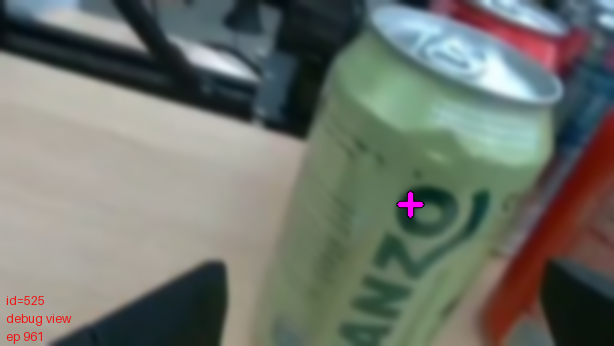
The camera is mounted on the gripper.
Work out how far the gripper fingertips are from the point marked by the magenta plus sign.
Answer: 0.030 metres.
